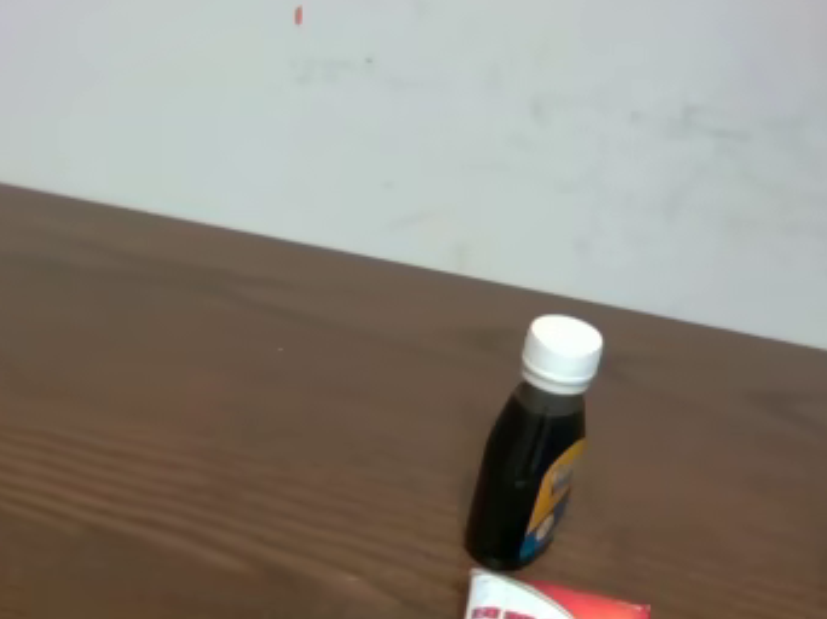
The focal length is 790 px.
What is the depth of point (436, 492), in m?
0.390
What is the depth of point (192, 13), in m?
0.540
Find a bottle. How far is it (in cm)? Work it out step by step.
Position in the image: (533, 448)
Opposite edges: (492, 431), (578, 456)
Size in the image = sqrt((578 - 492)**2 + (456 - 431)**2) = 90 px
Physical size ~ 3.7 cm
Distance = focal length * physical size / size in the image = 790 * 3.7 / 90 = 32.5 cm
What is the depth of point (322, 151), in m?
0.575
